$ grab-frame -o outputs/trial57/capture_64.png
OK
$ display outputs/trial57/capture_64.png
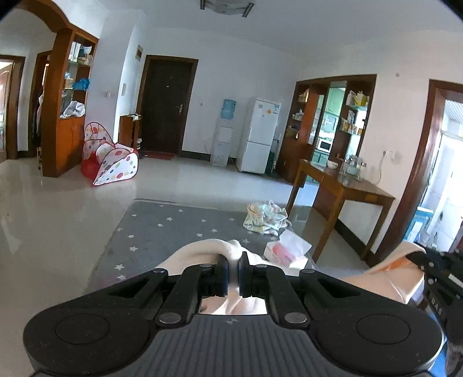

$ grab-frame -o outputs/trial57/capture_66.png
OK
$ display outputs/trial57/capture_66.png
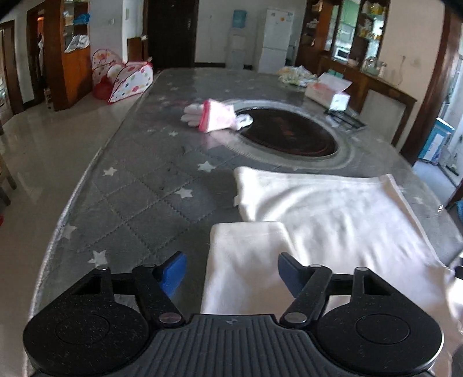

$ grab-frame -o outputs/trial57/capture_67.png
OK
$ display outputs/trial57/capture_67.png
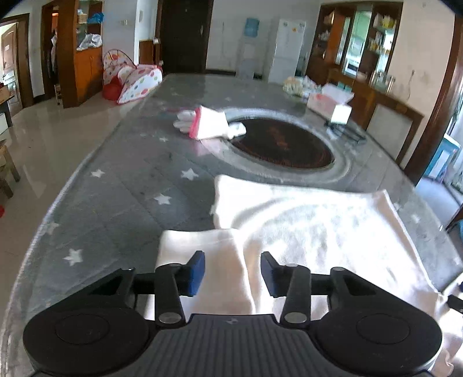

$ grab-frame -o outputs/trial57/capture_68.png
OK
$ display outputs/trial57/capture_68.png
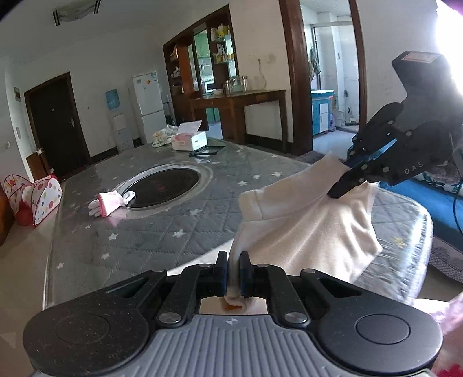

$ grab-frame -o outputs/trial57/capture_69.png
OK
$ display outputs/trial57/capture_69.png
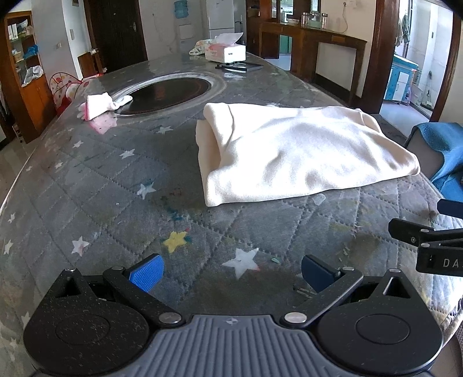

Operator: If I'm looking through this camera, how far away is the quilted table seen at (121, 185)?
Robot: around 0.23 m
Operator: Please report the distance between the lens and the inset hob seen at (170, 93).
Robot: around 0.43 m
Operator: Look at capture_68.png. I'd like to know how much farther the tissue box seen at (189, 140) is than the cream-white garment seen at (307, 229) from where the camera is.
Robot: around 0.58 m
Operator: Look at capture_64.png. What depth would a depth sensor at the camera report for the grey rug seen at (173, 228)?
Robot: around 0.75 m
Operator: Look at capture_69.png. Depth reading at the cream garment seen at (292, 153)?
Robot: around 0.21 m
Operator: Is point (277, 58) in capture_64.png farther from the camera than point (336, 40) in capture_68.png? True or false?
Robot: true
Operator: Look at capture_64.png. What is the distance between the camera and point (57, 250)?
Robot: around 1.26 m
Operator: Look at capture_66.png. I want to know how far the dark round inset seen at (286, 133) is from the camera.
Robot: around 0.41 m
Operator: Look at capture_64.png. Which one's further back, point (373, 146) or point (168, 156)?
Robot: point (168, 156)
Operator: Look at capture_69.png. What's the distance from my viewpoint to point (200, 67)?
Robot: around 0.57 m
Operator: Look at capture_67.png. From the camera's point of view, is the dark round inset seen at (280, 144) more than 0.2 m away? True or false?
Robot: true
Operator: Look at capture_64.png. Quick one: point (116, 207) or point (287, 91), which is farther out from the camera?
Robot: point (287, 91)
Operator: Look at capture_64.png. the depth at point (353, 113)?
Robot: around 2.57 m
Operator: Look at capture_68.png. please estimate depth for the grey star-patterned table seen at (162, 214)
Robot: around 0.44 m
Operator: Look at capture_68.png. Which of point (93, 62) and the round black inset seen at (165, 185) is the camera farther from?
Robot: point (93, 62)
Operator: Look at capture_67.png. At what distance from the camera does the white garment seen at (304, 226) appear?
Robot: around 0.23 m
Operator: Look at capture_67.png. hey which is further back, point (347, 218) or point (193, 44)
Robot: point (193, 44)
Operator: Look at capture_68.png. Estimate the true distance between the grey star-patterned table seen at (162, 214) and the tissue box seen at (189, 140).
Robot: around 0.42 m
